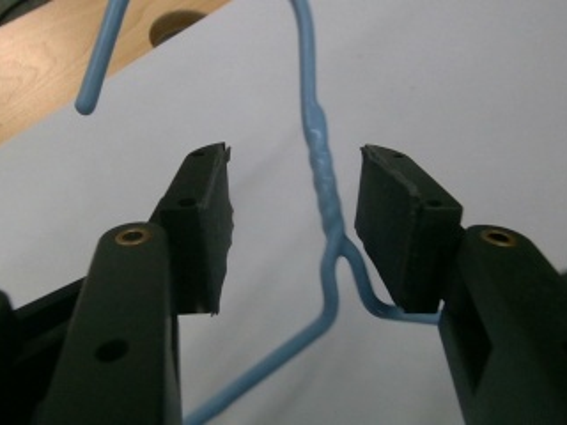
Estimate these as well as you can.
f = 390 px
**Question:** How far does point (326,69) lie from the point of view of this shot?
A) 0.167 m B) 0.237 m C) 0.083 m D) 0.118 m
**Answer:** B

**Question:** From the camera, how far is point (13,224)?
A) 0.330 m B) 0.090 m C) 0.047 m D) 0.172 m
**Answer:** D

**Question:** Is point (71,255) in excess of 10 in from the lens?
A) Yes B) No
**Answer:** B

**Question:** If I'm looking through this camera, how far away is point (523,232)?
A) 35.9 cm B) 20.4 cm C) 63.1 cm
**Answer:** B

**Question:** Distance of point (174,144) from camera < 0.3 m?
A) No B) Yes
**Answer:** B

